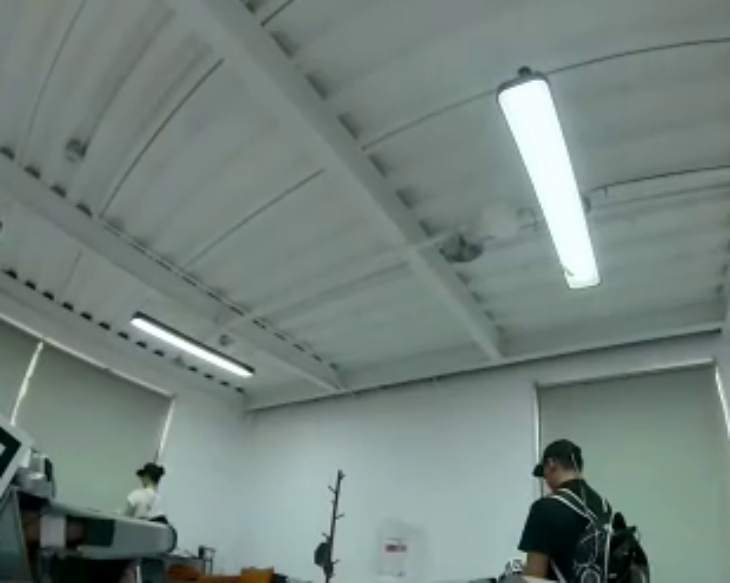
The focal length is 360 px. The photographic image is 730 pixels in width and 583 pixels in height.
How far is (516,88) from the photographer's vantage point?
3.726 feet

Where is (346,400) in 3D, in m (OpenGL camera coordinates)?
(-0.245, -1.182, -3.968)

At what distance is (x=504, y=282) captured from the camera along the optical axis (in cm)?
236.9

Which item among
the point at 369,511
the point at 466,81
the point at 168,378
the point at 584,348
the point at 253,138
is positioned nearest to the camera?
the point at 466,81

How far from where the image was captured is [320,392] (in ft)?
13.33

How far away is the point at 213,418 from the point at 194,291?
2401 mm

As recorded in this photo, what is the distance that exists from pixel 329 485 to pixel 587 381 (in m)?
2.76

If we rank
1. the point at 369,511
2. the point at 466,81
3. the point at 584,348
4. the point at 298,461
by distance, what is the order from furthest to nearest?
the point at 298,461 → the point at 369,511 → the point at 584,348 → the point at 466,81

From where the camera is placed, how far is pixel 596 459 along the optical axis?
2.07 meters

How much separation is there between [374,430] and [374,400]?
0.35 metres

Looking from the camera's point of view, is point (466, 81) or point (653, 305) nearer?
point (466, 81)

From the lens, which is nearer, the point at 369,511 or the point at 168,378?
the point at 369,511

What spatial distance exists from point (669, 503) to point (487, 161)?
252.0cm

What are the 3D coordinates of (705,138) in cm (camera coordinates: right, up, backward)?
(147.2, 87.1, -121.5)

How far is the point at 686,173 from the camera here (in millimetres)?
1183

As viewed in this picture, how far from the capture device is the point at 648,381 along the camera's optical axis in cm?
215.9

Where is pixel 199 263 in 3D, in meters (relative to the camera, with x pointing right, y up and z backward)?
(-1.216, 0.241, -2.789)

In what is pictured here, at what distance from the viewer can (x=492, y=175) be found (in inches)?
70.45

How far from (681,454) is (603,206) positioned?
6.134ft

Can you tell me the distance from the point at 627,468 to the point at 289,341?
316.5cm

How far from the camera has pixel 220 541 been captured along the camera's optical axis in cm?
393.8

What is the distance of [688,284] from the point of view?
6.136 ft

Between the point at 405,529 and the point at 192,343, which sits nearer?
the point at 405,529
